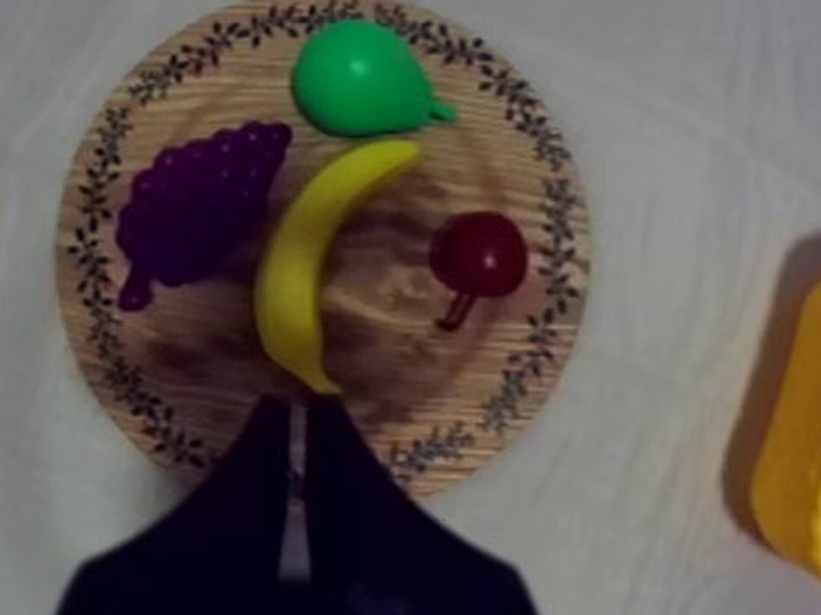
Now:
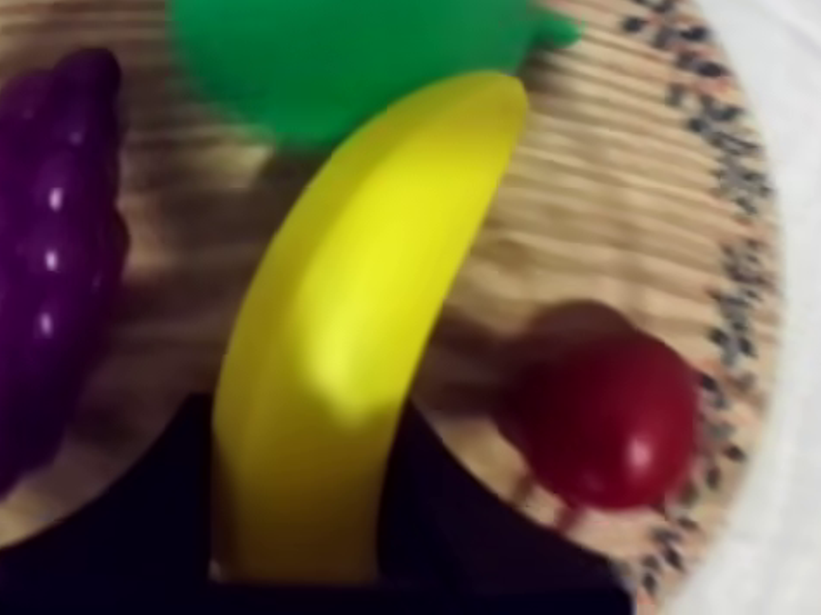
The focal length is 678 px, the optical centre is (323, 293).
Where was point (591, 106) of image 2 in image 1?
[466, 123]
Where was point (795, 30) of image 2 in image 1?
[592, 79]
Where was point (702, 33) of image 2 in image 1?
[522, 85]
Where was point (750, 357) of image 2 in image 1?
[569, 239]
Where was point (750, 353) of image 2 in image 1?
[569, 237]
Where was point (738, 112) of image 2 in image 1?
[545, 119]
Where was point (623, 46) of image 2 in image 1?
[481, 95]
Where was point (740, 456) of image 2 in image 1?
[575, 294]
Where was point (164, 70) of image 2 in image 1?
[278, 113]
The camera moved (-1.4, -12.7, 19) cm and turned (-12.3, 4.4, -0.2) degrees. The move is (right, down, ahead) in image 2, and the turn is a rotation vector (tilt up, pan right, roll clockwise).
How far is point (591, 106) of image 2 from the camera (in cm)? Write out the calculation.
Same point in image 1: (466, 123)
Lens distortion: too large to triangulate
Estimated depth: about 16.1 cm
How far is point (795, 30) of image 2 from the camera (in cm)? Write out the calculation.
Same point in image 1: (592, 79)
Lens distortion: too large to triangulate
Estimated depth: about 16.9 cm
